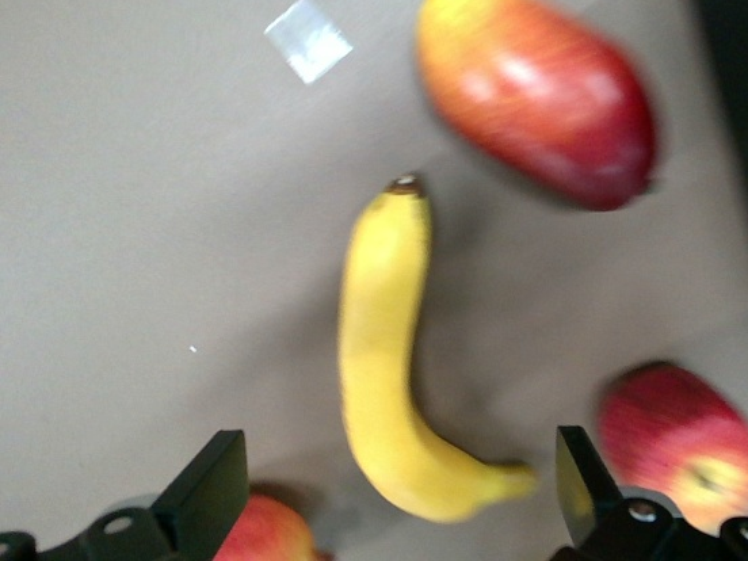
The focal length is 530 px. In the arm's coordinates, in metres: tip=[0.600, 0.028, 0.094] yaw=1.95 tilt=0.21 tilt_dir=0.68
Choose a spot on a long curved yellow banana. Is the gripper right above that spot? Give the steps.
Long curved yellow banana: at (386, 358)
Where the gripper would land: (404, 335)
Offset right in the picture ≈ -0.008 m
Offset up in the picture ≈ -0.010 m
Picture right, in the arm's axes = (cos(yaw), sin(yaw)) = (cos(1.95), sin(1.95)) = (-0.370, 0.929)
Picture up, in the arm's axes = (-sin(yaw), cos(yaw)) = (-0.929, -0.370)
Move = offset right × picture right + offset up × picture up = -0.008 × (-0.370, 0.929) + (-0.010) × (-0.929, -0.370) = (0.012, -0.004) m
Goal = tip + move = (0.600, 0.028) + (0.012, -0.004) = (0.612, 0.024) m
Length of the move = √(0.012² + (-0.004)²) = 0.013 m
Lined up (within 0.02 m)? 0.013 < 0.02, so yes
